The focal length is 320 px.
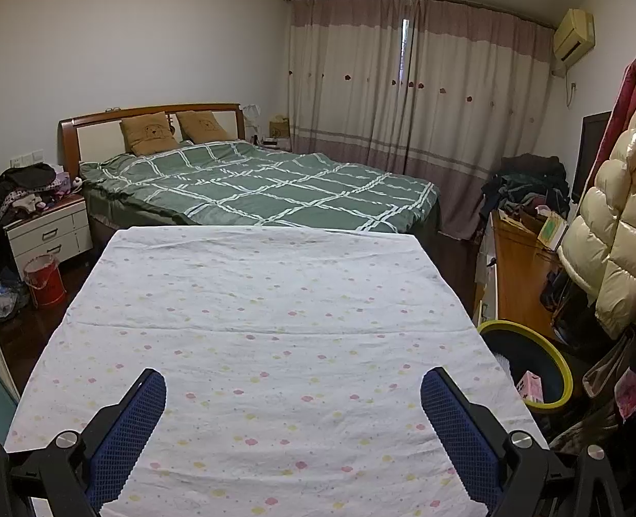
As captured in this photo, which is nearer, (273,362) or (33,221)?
(273,362)

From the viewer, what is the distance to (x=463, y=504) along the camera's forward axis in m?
0.196

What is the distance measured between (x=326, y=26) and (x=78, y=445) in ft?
12.915

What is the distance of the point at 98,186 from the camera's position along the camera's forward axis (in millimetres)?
1584

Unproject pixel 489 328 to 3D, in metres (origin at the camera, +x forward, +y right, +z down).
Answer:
(0.546, 0.341, 0.129)

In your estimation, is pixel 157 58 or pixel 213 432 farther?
pixel 157 58

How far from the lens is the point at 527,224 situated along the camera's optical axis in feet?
5.829

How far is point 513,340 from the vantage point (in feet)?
1.805

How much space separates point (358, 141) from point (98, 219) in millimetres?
2631

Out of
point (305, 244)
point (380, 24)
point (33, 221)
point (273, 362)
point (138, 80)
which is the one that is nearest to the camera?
point (273, 362)

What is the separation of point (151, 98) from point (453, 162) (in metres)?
2.842

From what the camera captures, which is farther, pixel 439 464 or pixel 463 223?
pixel 463 223

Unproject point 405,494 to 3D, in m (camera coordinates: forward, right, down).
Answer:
(0.209, 0.082, 0.200)

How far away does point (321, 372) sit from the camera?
1.100 feet

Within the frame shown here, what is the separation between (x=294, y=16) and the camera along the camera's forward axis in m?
2.992

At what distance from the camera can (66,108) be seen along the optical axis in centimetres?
153.0

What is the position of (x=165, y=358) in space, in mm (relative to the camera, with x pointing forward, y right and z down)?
(315, -171, 112)

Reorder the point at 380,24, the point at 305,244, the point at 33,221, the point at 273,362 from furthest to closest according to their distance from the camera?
the point at 380,24 > the point at 33,221 > the point at 305,244 > the point at 273,362

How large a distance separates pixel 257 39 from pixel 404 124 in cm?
188.2

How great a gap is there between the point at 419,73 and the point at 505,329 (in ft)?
9.952

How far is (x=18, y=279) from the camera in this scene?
1.239 meters

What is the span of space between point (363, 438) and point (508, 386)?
8.71 inches

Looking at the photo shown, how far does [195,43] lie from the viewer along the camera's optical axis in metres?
2.286
